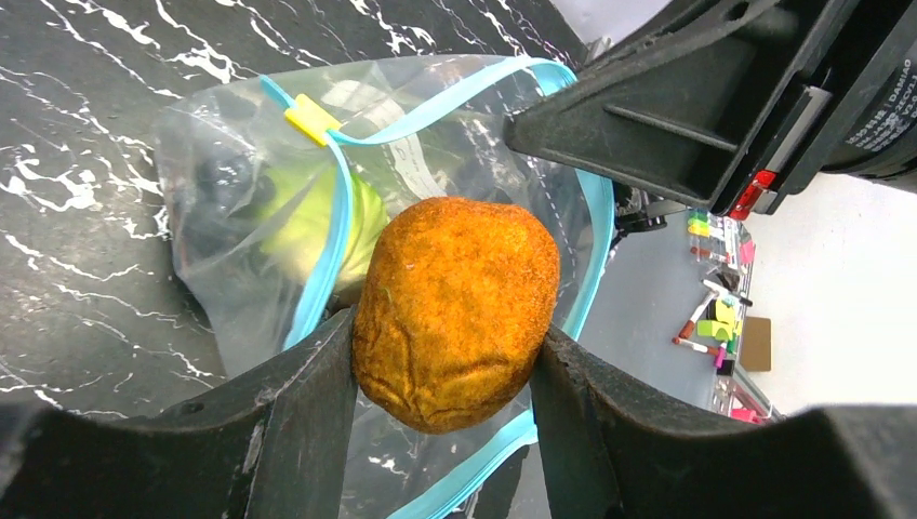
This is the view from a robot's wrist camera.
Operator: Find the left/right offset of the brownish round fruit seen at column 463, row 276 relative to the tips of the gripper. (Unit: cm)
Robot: right by 0.5
